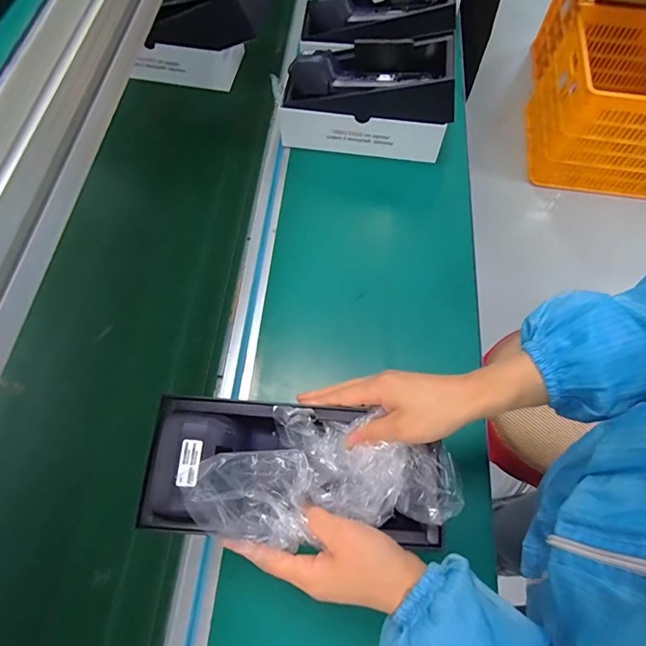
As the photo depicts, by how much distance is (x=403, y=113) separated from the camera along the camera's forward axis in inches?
24.83

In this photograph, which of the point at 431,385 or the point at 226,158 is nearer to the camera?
the point at 431,385

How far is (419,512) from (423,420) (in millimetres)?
81

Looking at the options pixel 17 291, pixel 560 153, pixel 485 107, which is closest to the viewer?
pixel 17 291

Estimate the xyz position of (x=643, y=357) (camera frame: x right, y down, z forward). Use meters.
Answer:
(0.234, 0.025, 0.310)

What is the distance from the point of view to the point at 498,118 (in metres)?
1.699

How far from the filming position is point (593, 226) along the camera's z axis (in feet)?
5.366

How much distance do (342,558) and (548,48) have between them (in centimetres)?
217.4

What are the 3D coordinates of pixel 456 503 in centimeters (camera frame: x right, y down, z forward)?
(11.1, 15.1, 35.3)

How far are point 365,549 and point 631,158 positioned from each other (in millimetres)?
1725

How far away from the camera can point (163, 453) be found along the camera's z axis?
356 millimetres

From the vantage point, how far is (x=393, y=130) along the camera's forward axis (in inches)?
25.83

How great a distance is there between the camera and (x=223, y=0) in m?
0.666

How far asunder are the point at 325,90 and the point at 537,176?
1278 millimetres

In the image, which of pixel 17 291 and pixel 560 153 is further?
pixel 560 153

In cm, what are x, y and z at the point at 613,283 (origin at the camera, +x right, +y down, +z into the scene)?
(113.2, -15.2, 165.1)

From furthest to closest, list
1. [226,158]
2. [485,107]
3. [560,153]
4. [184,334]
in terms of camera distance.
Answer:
[485,107], [560,153], [226,158], [184,334]

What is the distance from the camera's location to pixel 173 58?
2.404 feet

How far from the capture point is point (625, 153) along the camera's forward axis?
4.803 feet

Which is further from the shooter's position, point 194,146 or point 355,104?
point 194,146

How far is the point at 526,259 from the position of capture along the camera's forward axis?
1.644 meters

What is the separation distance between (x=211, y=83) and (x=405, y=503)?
0.757m

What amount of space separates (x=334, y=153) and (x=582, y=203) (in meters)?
1.355
